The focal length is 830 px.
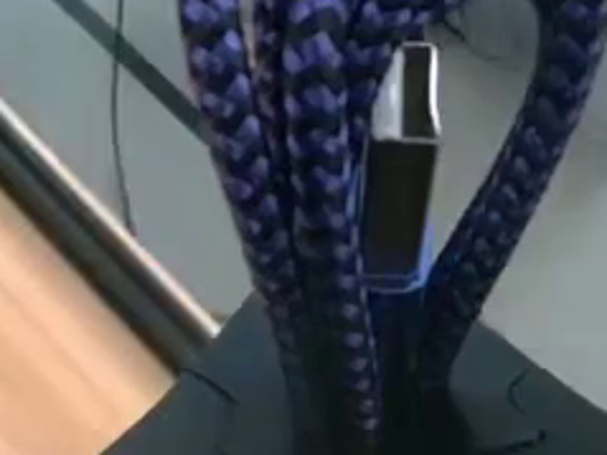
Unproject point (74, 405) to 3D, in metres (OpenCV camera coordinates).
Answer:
(-0.101, 0.078, 0.365)

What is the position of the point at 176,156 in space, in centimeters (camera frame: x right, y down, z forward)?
(-28.0, -15.7, 178.5)

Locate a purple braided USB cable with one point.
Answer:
[339, 3]

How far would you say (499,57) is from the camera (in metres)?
2.64

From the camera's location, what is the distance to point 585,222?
222.7cm

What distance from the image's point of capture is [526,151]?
7.3 centimetres

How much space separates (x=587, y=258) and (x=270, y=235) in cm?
217.8

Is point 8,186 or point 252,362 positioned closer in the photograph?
point 252,362

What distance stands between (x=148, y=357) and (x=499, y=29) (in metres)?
2.58

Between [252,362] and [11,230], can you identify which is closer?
[252,362]

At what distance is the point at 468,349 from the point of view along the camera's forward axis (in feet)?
0.27

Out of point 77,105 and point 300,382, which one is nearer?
point 300,382

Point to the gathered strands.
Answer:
[326,336]

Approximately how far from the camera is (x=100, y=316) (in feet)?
1.31

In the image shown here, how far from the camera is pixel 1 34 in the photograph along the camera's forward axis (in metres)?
1.80

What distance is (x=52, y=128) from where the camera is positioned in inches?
66.37

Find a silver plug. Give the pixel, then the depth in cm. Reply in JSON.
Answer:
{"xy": [407, 169], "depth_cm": 7.7}

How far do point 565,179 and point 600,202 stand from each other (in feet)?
0.38

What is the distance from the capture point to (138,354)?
396 millimetres

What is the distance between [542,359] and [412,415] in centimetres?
182.7
